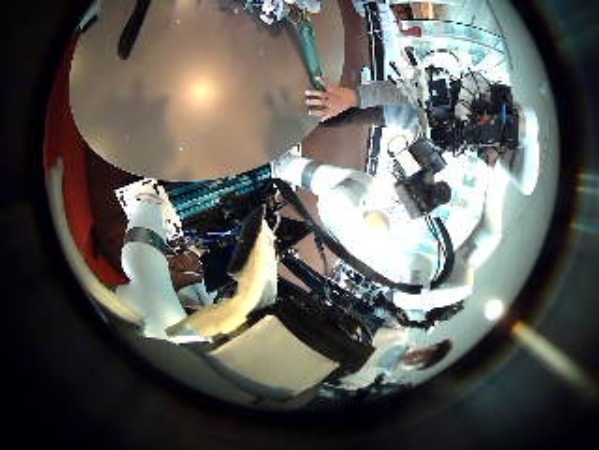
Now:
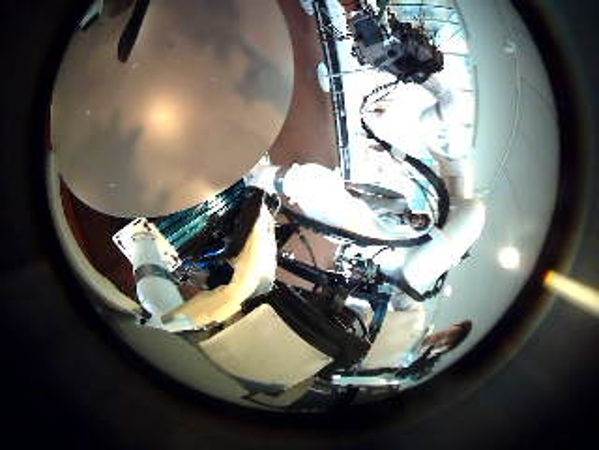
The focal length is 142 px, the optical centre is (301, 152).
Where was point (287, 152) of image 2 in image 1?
[320, 147]
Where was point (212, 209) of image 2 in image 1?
[230, 187]
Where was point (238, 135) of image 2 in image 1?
[276, 117]
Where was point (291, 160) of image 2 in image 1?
[322, 156]
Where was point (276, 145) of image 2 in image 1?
[307, 139]
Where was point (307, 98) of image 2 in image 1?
hidden
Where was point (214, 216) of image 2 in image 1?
[230, 195]
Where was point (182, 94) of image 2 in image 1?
[225, 60]
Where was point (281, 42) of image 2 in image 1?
[335, 32]
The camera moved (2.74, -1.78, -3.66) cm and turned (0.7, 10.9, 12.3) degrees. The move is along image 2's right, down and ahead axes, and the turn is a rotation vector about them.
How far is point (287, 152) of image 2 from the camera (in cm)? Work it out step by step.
Match in image 1: (320, 147)
Lens distortion: small
Corrected for the turn = (320, 147) rotated by (-0.7, -10.9, -12.3) degrees = (292, 148)
Shift in x = 292 − 287 = 5 px, too small to triangulate
Depth ≈ 181.1 cm
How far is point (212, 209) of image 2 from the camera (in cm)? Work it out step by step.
Match in image 1: (230, 187)
Lens distortion: too large to triangulate
Depth ≈ 37.6 cm
